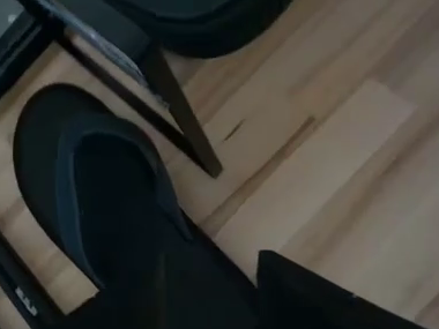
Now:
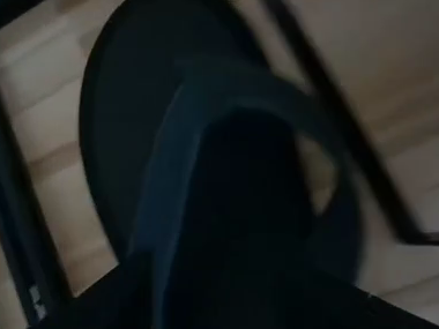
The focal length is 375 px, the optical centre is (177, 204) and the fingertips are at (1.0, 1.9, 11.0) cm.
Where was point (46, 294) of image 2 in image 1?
[27, 290]
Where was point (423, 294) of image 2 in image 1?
[224, 213]
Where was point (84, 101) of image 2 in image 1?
[17, 170]
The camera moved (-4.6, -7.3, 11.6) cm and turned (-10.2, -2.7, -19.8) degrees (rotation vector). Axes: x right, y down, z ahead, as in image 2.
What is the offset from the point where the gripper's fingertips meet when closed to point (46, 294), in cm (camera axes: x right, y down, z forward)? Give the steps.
Match in image 1: (27, 290)
Lens distortion: small
With the camera's turn undone = (27, 290) rotated by (10.2, 2.7, 19.8) degrees = (40, 171)
Parallax in y = 171 - 294 = -123 px
Pixels from centre = 171 - 204 = -33 px
Depth = (focal length * move down - pixels from centre * move ahead) / parallax = (375 * (-7.3) - (-33) * 11.6) / (-123) = (-2737.5 - (-382.8)) / (-123) = -2354.7 / (-123) = 19.1 cm
Right of the camera = (x - centre x) * depth / focal length = (46 - 177) * 19.1 / 375 = -6.7 cm
Down from the camera = (y - centre y) * depth / focal length = (294 - 204) * 19.1 / 375 = 4.6 cm
From the fingertips = (right, down, depth) - fingertips = (-6.7, 4.6, 19.1) - (1.0, 1.9, 11.0) = (-7.7, 2.7, 8.1) cm
Is that point where the fingertips would close? no
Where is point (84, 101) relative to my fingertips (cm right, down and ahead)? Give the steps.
Match in image 1: (17, 170)
Lens distortion: small
With the camera's turn undone = (17, 170) rotated by (10.2, 2.7, 19.8) degrees = (64, 52)
Parallax in y = 52 - 101 = -49 px
Pixels from centre = 52 - 204 = -152 px
Depth = (focal length * move down - pixels from centre * move ahead) / parallax = (375 * (-7.3) - (-152) * 11.6) / (-49) = (-2737.5 - (-1763.2)) / (-49) = -974.3 / (-49) = 19.9 cm
Right of the camera = (x - centre x) * depth / focal length = (84 - 177) * 19.9 / 375 = -4.9 cm
Down from the camera = (y - centre y) * depth / focal length = (101 - 204) * 19.9 / 375 = -5.5 cm
From the fingertips = (right, down, depth) - fingertips = (-4.9, -5.5, 19.9) - (1.0, 1.9, 11.0) = (-5.9, -7.4, 8.9) cm
Is that point where the fingertips would close? no
